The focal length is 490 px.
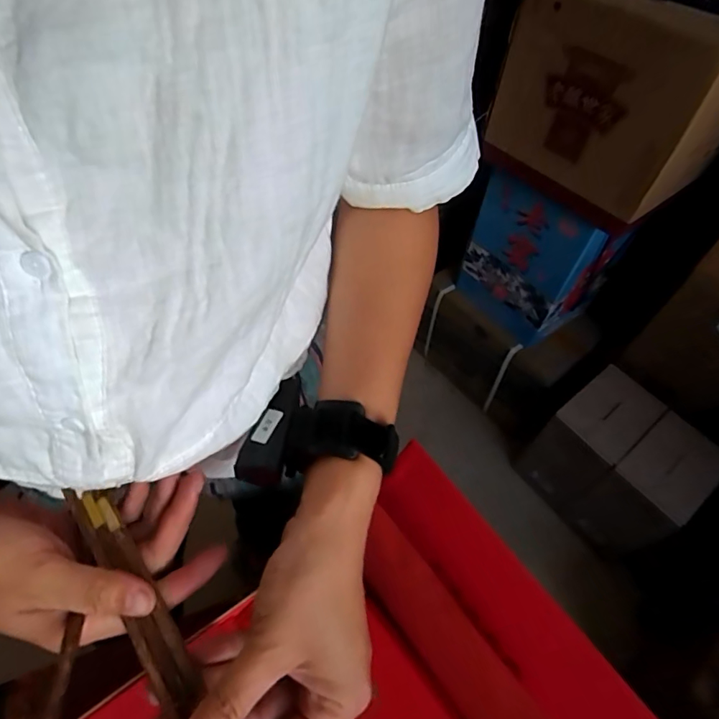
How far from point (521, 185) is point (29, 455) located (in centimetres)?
105.3

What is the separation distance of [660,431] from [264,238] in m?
1.224

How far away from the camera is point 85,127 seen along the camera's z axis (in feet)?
0.527

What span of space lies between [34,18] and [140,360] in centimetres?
12.7

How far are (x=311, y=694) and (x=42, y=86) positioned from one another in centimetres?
28.7

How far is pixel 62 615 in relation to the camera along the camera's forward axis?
0.255 meters

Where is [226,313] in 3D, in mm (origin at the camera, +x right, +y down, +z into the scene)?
(-58, -20, 209)

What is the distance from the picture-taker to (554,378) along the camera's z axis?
124.9cm

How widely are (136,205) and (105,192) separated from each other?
1.1 cm

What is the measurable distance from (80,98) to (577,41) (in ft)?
2.752

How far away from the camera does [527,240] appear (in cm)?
109.3

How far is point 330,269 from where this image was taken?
1.155 ft

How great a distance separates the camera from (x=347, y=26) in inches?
6.67

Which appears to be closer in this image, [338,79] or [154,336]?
[338,79]

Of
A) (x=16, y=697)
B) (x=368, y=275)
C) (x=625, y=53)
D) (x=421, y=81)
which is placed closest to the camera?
(x=421, y=81)

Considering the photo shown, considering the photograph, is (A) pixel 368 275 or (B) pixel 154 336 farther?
(A) pixel 368 275

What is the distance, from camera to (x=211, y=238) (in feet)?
0.636

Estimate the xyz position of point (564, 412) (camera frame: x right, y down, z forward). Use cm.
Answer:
(48.9, 12.5, 119.2)

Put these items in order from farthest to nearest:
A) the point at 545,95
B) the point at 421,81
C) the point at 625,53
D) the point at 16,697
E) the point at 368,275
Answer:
the point at 545,95 > the point at 625,53 > the point at 16,697 > the point at 368,275 > the point at 421,81

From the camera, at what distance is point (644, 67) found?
2.219 ft

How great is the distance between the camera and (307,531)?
267mm

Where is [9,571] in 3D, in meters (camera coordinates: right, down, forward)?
(-0.175, 0.105, 0.243)

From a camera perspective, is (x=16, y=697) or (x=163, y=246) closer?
(x=163, y=246)
